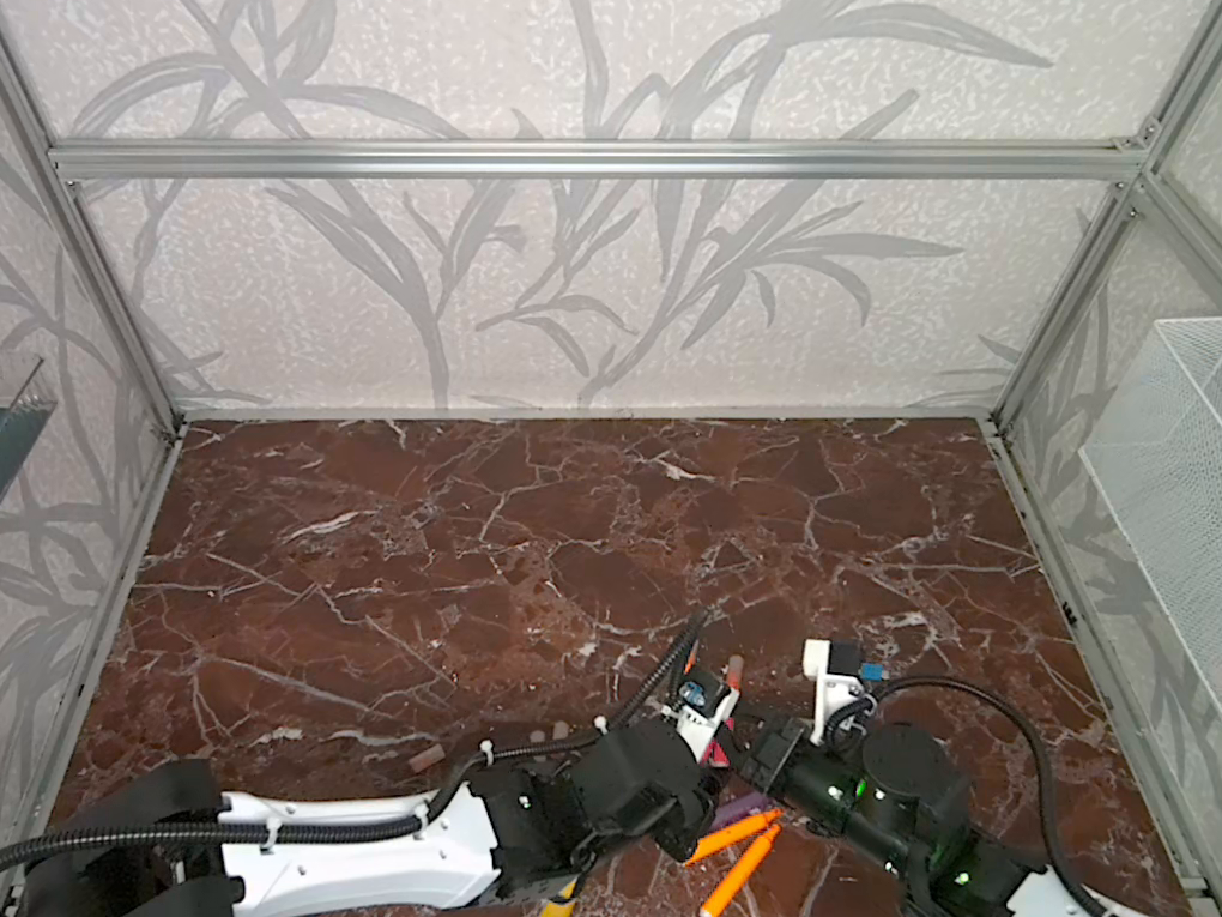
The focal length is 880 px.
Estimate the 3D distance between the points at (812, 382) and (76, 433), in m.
0.97
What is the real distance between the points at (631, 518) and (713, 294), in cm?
30.8
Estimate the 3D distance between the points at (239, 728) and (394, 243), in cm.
58.7
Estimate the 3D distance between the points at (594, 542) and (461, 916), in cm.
45.5
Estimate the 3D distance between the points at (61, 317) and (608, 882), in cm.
87.3
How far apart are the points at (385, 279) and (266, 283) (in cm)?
15.1
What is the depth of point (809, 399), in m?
1.27
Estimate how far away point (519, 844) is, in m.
0.57
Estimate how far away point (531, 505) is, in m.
1.14
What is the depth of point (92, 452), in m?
1.10
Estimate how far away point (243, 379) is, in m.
1.24
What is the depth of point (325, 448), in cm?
120.3
